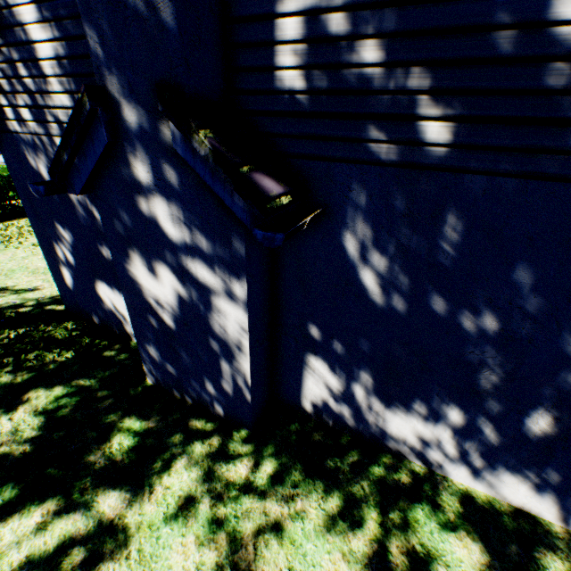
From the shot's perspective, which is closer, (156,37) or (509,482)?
(156,37)

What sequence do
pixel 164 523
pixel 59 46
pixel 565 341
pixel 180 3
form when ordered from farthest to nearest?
pixel 59 46, pixel 164 523, pixel 565 341, pixel 180 3

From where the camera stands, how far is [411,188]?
7.78ft

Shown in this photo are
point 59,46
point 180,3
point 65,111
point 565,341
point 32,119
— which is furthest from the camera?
point 32,119

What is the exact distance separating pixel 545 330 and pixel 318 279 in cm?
201

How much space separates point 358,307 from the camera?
3082 millimetres

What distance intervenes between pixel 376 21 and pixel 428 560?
15.7ft

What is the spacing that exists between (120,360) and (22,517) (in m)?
2.33

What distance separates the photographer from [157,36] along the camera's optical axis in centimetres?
212

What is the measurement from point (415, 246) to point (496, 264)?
63cm

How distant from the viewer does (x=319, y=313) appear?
3.34 metres

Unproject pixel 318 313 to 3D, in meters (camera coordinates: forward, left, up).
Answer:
(3.35, -0.38, -0.33)

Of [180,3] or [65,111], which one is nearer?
[180,3]

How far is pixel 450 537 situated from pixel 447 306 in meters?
2.55

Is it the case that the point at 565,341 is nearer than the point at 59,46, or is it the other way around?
the point at 565,341

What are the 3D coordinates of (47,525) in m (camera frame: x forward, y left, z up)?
(3.03, 2.53, -2.55)

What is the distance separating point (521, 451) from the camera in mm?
2994

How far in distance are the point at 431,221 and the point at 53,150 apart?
5079mm

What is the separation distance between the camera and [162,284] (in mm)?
3404

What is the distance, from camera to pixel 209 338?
11.4ft

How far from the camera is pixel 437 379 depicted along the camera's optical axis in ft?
10.0

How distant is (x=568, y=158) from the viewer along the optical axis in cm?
190

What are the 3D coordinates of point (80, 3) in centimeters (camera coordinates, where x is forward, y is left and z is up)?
(227, 163, 225)
